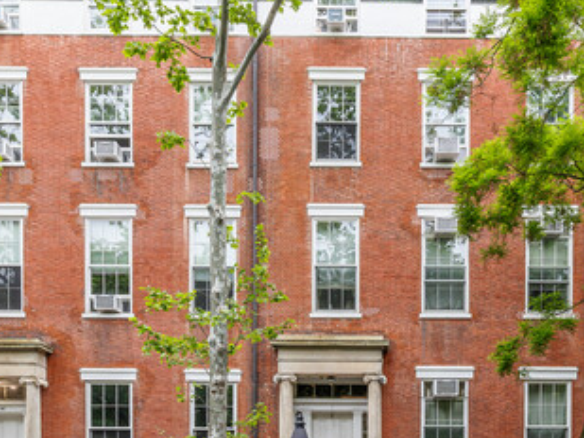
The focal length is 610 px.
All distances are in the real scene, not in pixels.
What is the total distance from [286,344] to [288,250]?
2.50 m

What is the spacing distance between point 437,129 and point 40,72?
10352 millimetres

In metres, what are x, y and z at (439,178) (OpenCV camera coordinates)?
(3.85, -1.02, 15.60)

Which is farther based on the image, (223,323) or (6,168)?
(6,168)

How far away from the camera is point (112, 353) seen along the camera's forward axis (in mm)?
15572

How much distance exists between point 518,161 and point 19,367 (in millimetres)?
12228

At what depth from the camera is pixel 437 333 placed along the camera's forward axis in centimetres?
1513

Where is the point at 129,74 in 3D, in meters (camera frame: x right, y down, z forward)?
(-4.12, -3.66, 16.28)

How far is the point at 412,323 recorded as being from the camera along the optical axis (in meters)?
15.2

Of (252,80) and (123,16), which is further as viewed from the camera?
(252,80)

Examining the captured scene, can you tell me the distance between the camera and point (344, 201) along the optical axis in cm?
1574

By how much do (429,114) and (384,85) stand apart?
4.54 feet

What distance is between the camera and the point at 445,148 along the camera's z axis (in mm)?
15367

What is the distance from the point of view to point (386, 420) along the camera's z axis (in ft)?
48.8

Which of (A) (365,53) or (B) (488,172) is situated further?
(A) (365,53)

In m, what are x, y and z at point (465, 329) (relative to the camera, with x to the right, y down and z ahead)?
(4.47, 2.84, 15.09)

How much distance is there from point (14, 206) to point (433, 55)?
11.4m

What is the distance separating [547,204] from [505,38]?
347 cm

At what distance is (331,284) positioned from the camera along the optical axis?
51.0 ft

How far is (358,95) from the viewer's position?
15.9 meters

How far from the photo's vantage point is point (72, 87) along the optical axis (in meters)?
16.4
